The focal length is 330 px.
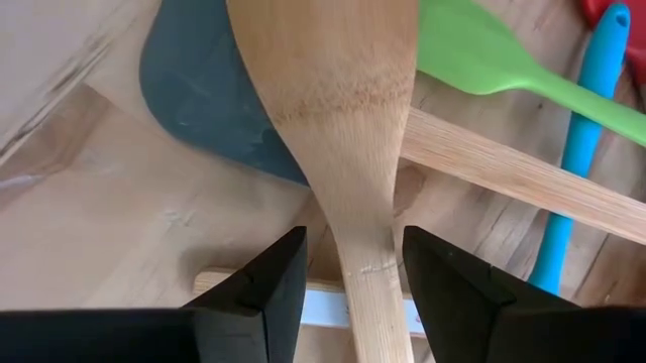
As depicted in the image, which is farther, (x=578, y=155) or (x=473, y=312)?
(x=578, y=155)

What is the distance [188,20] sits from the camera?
0.110m

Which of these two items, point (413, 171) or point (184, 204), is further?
point (413, 171)

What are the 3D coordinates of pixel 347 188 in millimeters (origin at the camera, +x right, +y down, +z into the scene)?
(6, 1, 104)

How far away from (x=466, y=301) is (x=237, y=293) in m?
0.046

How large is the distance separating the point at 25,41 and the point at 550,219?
198 millimetres

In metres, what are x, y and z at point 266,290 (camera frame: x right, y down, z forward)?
(-0.012, 0.021, 0.063)

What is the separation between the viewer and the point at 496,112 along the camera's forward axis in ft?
0.488

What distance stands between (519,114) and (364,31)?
0.096m

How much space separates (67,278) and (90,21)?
0.272 ft

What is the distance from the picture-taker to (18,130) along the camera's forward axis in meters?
0.099

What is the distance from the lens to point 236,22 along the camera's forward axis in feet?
0.334

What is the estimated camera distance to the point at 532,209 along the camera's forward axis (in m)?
0.156

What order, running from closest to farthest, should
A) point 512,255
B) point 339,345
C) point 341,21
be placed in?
point 341,21 → point 339,345 → point 512,255

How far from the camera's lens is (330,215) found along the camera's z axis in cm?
10.5

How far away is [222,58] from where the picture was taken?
0.112 metres

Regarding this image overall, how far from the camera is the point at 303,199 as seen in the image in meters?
0.124
